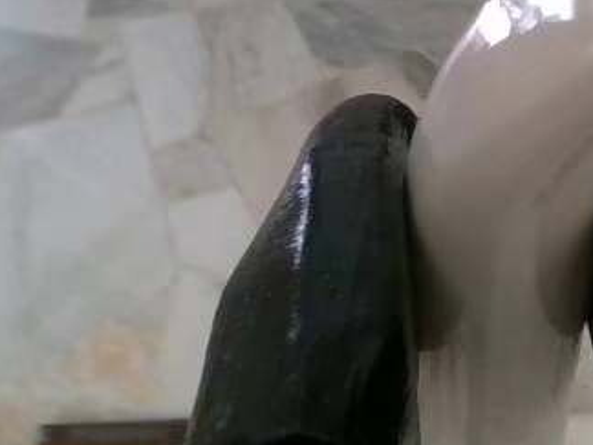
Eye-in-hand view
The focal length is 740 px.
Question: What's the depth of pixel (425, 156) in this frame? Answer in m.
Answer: 0.07

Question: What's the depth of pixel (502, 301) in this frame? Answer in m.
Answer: 0.07

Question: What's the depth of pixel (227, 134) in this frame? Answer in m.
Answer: 1.12

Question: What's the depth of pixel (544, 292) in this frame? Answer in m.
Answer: 0.07

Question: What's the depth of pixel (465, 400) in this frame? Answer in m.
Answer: 0.09

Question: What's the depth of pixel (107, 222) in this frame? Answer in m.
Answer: 1.03

